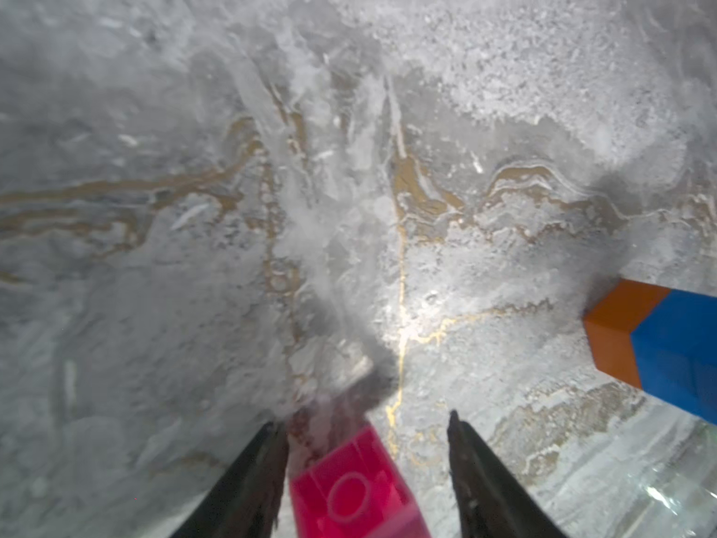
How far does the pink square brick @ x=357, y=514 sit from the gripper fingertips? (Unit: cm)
1.7 centimeters.

